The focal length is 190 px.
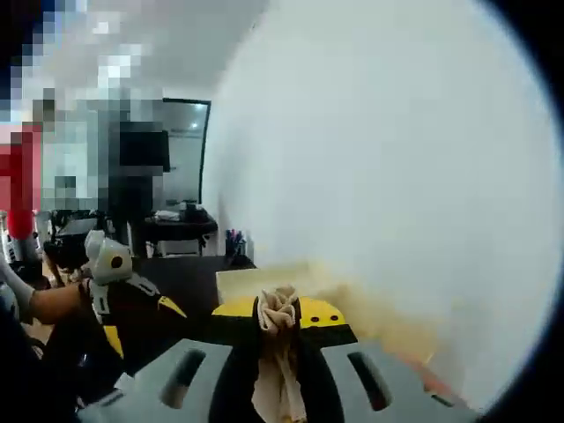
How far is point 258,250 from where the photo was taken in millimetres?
701

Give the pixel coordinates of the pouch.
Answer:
(281, 321)

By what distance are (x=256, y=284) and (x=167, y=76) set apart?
2.592 m

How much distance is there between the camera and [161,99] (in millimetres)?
1874

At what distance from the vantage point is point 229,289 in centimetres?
29.1

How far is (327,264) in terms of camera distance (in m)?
0.379

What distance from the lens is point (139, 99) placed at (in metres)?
1.719

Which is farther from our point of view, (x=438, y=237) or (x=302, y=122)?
(x=302, y=122)

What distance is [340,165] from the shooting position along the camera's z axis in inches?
13.64

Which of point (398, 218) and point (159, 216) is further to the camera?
point (159, 216)

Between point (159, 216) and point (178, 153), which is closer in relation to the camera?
point (159, 216)

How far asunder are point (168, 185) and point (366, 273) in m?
2.573

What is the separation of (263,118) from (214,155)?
110.3cm

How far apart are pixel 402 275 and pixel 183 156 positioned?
8.637ft

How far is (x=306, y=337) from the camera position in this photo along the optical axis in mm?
62

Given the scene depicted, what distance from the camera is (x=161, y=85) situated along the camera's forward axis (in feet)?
5.550

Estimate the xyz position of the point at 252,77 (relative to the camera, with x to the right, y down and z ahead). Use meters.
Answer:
(-0.149, -0.719, 0.811)

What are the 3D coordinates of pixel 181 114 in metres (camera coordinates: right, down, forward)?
(-1.371, -1.348, 2.065)

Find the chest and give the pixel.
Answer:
(264, 285)
